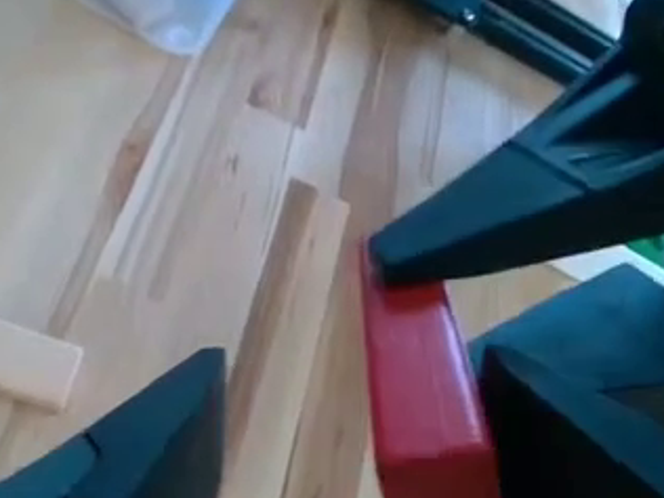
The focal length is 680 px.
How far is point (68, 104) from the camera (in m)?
0.400
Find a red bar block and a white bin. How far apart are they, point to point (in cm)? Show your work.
Red bar block: at (431, 431), depth ≈ 8.6 cm
White bin: at (169, 7), depth ≈ 41.0 cm
Difference across the image ≈ 19.7 cm
Depth difference = 41.0 − 8.6 = 32.4 cm
Straight-line distance = √(difference across the image² + depth difference²) = √(19.7² + 32.4²) = 37.9 cm
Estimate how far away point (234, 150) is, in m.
0.435
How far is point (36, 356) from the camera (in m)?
0.323
